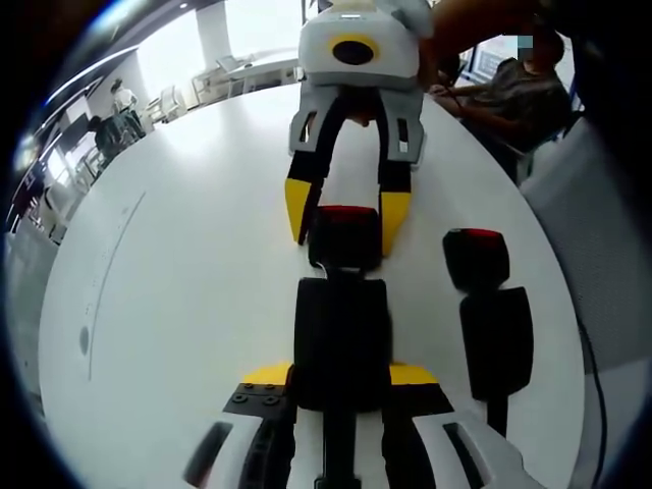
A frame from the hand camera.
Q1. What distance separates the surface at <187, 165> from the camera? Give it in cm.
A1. 25.2 centimetres

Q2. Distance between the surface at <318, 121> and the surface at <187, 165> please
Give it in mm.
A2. 249 millimetres

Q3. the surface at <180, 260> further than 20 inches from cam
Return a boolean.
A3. False

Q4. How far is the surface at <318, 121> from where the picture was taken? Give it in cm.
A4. 13.5 centimetres

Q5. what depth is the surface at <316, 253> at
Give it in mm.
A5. 143 millimetres

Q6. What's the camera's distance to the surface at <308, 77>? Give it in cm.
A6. 11.7 centimetres

